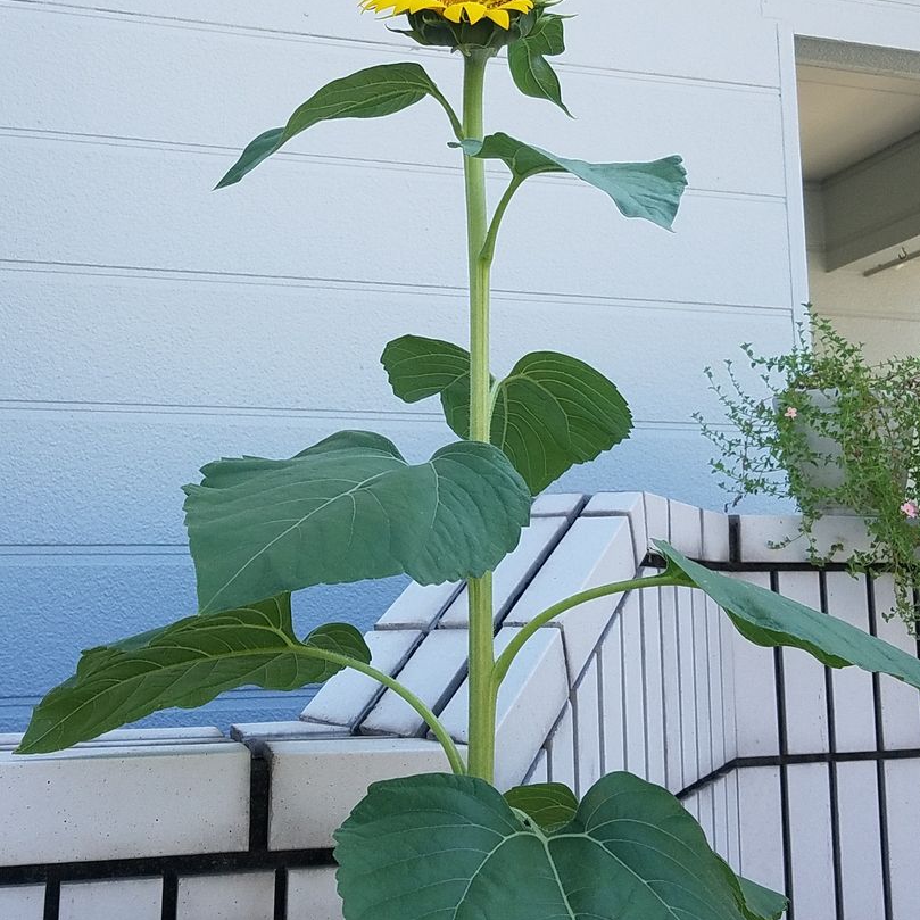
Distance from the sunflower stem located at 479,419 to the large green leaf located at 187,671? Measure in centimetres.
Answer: roughly 30.4 cm
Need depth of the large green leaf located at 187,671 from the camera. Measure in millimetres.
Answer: Roughly 1493 mm from the viewpoint.
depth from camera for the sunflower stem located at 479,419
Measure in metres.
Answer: About 1.517 m.
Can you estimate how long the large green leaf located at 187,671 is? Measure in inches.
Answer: My estimate is 10.2 in.
